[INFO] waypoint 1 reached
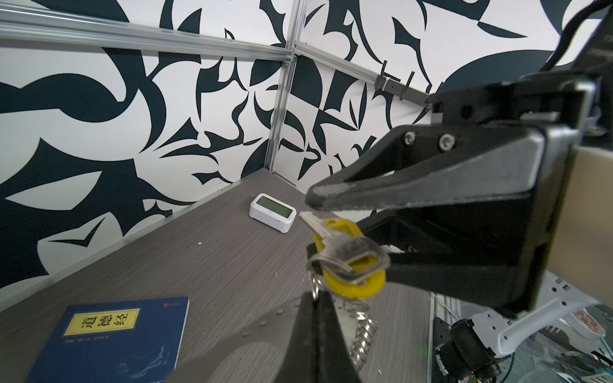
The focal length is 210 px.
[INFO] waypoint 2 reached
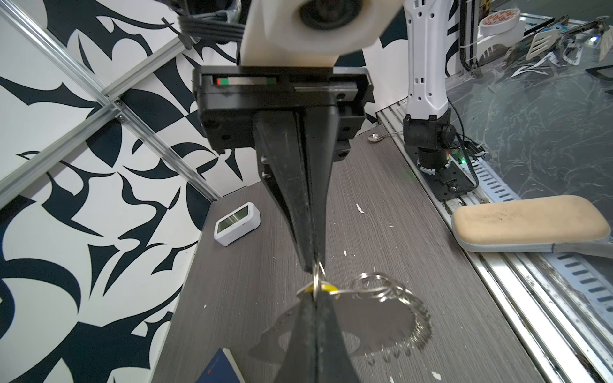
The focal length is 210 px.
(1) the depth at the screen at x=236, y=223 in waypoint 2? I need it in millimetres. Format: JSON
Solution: {"value_mm": 631}
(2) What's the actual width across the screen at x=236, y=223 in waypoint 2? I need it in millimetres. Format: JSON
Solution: {"value_mm": 82}
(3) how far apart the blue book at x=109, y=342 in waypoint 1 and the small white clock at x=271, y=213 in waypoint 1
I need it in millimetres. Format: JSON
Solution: {"value_mm": 398}
